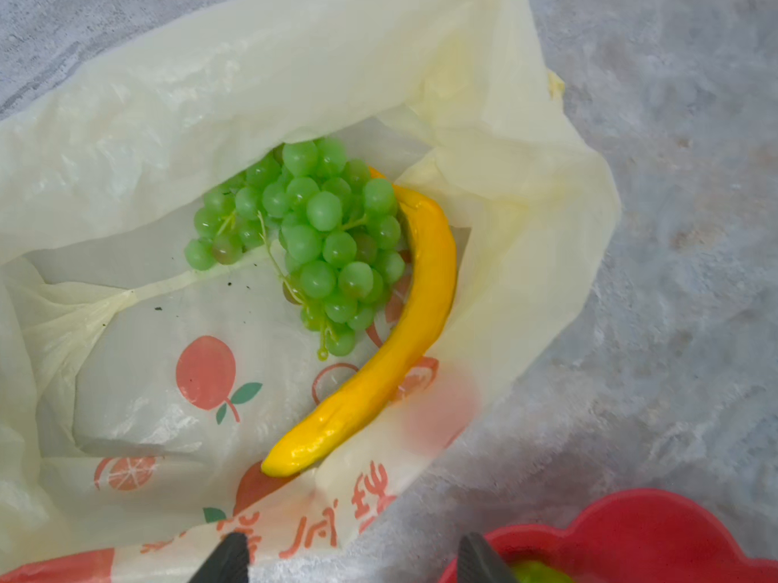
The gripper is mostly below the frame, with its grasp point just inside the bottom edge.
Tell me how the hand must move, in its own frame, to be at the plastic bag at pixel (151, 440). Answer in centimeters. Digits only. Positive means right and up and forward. (-13.1, -7.5, 12.5)
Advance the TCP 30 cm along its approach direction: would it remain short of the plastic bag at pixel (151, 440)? no
